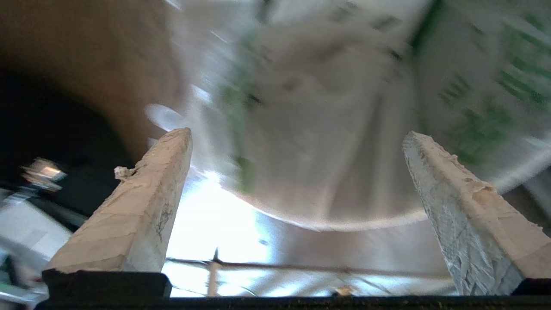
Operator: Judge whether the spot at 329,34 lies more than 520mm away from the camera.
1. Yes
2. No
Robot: 2
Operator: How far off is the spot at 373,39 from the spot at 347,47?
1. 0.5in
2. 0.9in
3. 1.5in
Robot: 2
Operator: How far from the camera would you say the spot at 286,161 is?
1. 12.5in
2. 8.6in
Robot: 2
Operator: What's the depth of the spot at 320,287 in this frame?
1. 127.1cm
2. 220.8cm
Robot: 1
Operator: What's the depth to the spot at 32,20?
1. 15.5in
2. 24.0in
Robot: 1
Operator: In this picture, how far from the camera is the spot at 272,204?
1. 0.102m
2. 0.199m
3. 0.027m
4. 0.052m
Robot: 2
